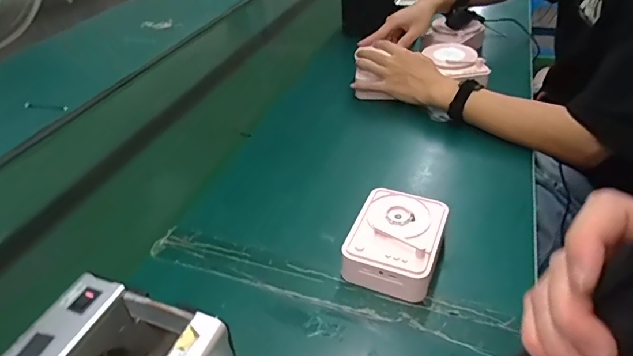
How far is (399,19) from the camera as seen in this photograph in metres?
0.857

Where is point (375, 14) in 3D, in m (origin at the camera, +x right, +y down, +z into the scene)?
(0.133, -0.371, 1.023)

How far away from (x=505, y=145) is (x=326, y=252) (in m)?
0.358

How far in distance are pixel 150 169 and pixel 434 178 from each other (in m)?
0.556

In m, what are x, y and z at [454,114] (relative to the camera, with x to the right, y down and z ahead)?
(0.227, -0.104, 0.740)

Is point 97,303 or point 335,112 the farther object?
point 335,112

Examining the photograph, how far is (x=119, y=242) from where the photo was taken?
0.894 meters

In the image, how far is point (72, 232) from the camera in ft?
2.808

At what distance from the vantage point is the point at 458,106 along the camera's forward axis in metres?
0.729

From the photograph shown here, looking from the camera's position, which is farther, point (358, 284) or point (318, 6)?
point (318, 6)

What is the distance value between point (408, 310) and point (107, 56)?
40.29 inches

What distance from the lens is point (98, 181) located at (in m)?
0.885

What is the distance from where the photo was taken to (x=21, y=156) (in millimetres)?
812

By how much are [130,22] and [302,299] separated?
104.3 cm

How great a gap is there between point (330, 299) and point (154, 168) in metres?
0.546

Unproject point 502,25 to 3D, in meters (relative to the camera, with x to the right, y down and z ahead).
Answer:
(0.428, -0.350, 1.032)

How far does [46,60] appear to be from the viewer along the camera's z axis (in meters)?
1.008

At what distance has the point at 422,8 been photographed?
864 mm

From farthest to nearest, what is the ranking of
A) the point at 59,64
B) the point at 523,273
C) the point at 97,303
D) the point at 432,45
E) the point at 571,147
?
the point at 59,64
the point at 432,45
the point at 571,147
the point at 523,273
the point at 97,303

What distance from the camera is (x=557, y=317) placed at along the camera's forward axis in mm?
218

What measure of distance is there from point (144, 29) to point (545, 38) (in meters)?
2.168

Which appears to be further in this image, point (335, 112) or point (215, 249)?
point (335, 112)

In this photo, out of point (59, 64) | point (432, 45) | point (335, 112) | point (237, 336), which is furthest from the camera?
point (59, 64)
